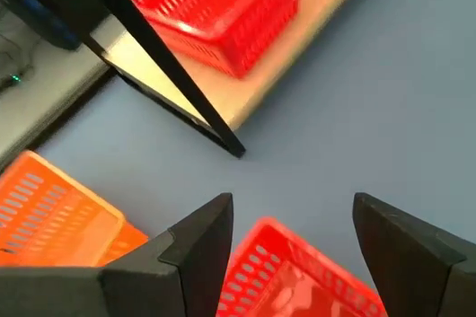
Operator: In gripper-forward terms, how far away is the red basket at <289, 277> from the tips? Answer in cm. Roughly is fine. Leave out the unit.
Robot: 7
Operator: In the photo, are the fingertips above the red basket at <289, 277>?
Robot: yes
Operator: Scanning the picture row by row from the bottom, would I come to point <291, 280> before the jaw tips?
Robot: yes
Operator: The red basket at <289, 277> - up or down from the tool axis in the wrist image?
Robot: down
